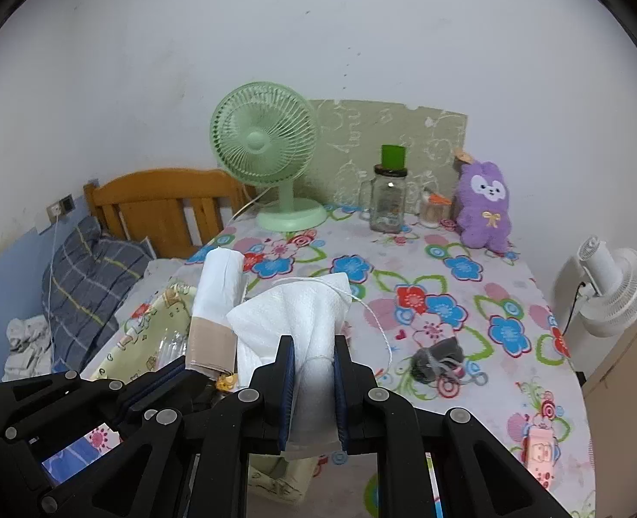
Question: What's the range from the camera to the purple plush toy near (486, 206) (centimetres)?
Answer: 48.4 centimetres

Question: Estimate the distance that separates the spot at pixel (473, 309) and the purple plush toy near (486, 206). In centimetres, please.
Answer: 26.2 centimetres

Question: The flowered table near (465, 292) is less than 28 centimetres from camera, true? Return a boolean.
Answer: False

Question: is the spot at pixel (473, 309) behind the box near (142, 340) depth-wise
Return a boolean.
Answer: True

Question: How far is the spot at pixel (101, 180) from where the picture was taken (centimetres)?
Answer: 88.2 centimetres

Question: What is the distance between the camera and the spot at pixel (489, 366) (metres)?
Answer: 0.265 metres

